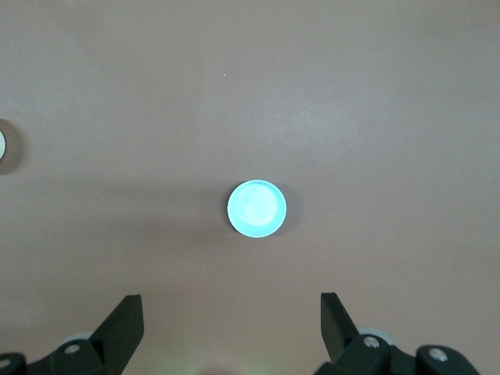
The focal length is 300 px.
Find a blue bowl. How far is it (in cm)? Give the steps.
Pixel: (257, 208)
Opposite edges: (235, 229), (277, 187)
Span in pixels = √((277 - 235)² + (229 - 187)²) = 59 px
Real span ≈ 12.4 cm
Distance = focal length · real span / span in pixels = 300 · 12.4 / 59 = 63.1 cm
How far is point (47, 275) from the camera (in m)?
0.688
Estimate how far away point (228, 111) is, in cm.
63.5
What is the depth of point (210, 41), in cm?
61.6
